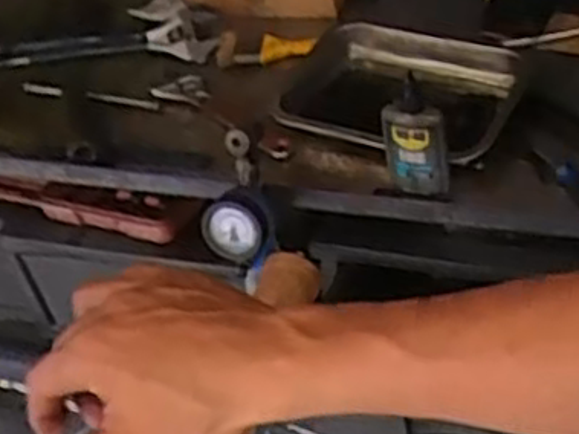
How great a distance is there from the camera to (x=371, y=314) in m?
0.462

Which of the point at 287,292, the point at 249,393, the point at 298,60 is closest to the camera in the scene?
the point at 249,393

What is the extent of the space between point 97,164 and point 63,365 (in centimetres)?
55.4

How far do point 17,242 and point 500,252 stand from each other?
565mm

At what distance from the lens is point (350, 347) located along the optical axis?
0.449 metres

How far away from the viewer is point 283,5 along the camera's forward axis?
1.190 metres

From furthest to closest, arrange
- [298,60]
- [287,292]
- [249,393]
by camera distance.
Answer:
[298,60] > [287,292] > [249,393]

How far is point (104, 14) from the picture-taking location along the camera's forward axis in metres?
1.244

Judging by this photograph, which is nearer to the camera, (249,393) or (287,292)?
(249,393)

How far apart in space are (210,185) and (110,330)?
0.499 m

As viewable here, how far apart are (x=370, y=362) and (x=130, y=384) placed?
0.113 metres

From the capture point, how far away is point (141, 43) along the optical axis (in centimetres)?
118.7

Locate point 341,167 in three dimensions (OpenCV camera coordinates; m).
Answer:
(0.056, -0.052, 0.969)

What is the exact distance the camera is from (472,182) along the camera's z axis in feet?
2.912

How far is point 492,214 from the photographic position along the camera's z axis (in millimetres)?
851

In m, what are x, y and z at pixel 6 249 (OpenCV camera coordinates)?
(-0.328, 0.036, 1.153)

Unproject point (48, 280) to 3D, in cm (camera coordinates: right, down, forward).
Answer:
(-28.1, 7.3, 115.4)

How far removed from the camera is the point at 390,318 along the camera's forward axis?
459 mm

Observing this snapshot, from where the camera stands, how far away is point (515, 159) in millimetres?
908

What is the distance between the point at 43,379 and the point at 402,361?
0.175 meters

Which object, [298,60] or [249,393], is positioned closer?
[249,393]

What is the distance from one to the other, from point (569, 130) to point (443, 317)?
520mm
